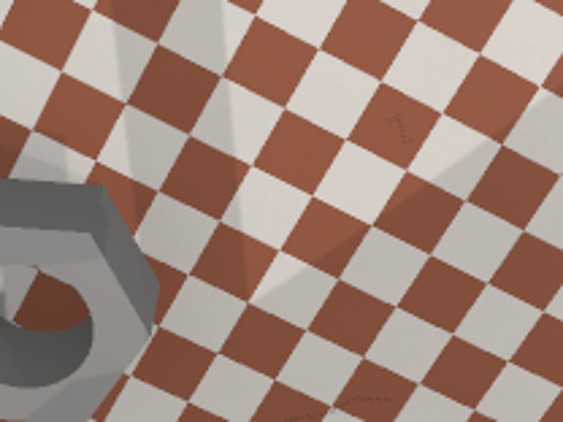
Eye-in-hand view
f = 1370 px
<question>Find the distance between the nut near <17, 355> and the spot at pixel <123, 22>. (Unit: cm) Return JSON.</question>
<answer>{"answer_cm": 5.4}</answer>
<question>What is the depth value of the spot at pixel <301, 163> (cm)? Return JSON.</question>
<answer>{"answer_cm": 20.6}</answer>
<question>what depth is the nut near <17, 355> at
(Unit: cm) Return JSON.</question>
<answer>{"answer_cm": 21.1}</answer>
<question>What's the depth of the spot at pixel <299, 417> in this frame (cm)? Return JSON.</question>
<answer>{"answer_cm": 22.5}</answer>
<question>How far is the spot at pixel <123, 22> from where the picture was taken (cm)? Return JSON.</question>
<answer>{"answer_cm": 19.7}</answer>
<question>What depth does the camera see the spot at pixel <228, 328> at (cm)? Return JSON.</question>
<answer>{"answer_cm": 21.8}</answer>
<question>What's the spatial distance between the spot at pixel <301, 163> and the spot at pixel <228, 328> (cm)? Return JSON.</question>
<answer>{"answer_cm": 3.1}</answer>
